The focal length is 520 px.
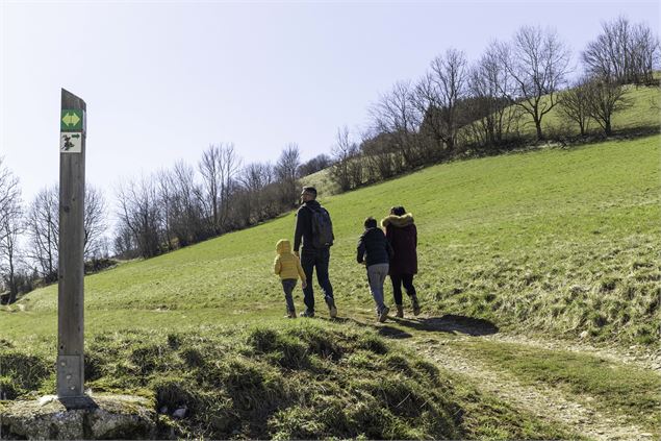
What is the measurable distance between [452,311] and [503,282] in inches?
62.1

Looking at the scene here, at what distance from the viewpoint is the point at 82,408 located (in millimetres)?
4332

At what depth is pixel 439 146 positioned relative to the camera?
79.3m

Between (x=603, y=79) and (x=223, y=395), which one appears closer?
(x=223, y=395)

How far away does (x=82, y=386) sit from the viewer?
15.0 feet

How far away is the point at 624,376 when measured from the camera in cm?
733

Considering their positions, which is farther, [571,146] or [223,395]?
[571,146]

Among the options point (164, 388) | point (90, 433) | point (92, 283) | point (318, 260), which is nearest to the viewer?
point (90, 433)

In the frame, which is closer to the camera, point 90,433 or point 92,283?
point 90,433

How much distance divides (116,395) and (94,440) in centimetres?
61

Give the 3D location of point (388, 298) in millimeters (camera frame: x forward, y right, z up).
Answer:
(14898, 1683, -2254)

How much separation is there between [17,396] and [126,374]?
3.20 feet

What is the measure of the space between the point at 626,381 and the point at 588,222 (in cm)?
1400

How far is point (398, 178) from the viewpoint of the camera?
236 feet

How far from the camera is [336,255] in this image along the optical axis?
87.6 ft

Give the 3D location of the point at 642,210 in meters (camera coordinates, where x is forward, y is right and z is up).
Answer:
(19.88, 12.03, 0.40)

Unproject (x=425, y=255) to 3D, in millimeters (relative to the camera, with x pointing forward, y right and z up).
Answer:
(20203, 3708, -1385)

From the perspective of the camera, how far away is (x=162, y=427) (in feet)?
15.3

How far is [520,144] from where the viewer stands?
67125 millimetres

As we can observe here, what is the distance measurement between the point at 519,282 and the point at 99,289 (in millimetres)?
33093

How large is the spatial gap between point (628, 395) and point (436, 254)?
1312 centimetres

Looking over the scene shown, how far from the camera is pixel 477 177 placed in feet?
174

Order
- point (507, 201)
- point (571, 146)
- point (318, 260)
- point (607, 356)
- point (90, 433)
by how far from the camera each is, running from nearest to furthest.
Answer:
1. point (90, 433)
2. point (607, 356)
3. point (318, 260)
4. point (507, 201)
5. point (571, 146)
